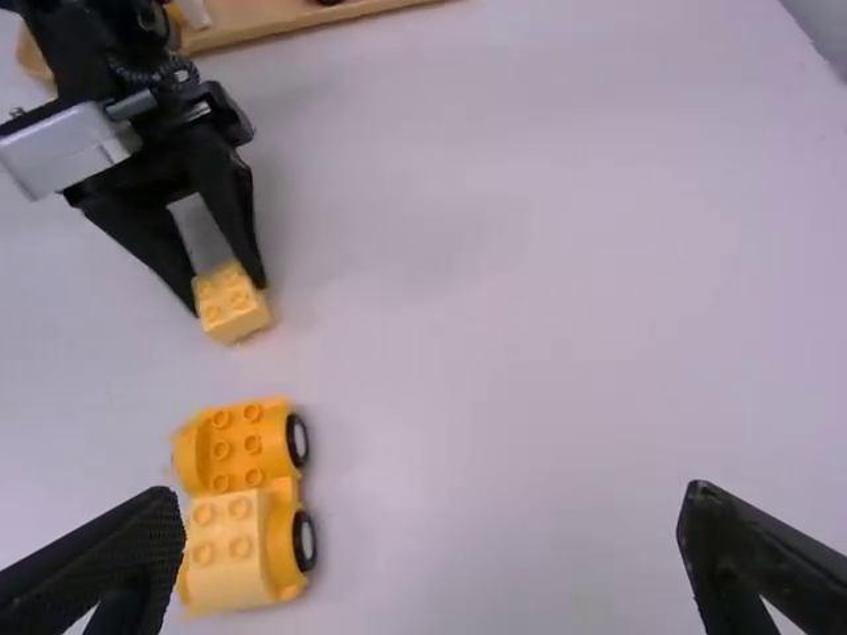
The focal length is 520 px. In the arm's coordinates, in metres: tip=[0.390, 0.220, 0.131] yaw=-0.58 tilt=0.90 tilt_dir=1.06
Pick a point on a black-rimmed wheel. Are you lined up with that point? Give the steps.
Black-rimmed wheel: pixel (305, 539)
Spot straight below the gripper: (460, 549)
Offset right in the picture ≈ -0.072 m
Offset up in the picture ≈ 0.004 m
Picture right, in the arm's axes = (cos(yaw), sin(yaw)) = (cos(-0.58), sin(-0.58)) = (0.836, -0.548)
Picture up, in the arm's axes = (-sin(yaw), cos(yaw)) = (0.548, 0.836)
Move = offset right * picture right + offset up * picture up = -0.072 * (0.836, -0.548) + 0.004 * (0.548, 0.836) = (-0.058, 0.043) m
New position = tip + move = (0.390, 0.220) + (-0.058, 0.043) = (0.332, 0.263) m
Distance to move = sqrt((-0.058)^2 + 0.043^2) = 0.072 m
Lined up (within 0.02 m)? 0.072 >= 0.02, so no
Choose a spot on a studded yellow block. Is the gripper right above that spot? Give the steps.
Studded yellow block: pixel (233, 311)
Spot straight below the gripper: (460, 549)
Offset right in the picture ≈ -0.120 m
Offset up in the picture ≈ 0.120 m
Picture right, in the arm's axes = (cos(yaw), sin(yaw)) = (cos(-0.58), sin(-0.58)) = (0.836, -0.548)
Picture up, in the arm's axes = (-sin(yaw), cos(yaw)) = (0.548, 0.836)
Move = offset right * picture right + offset up * picture up = -0.120 * (0.836, -0.548) + 0.120 * (0.548, 0.836) = (-0.035, 0.166) m
New position = tip + move = (0.390, 0.220) + (-0.035, 0.166) = (0.355, 0.386) m
Distance to move = sqrt((-0.035)^2 + 0.166^2) = 0.170 m
Lined up (within 0.02 m)? 0.170 >= 0.02, so no
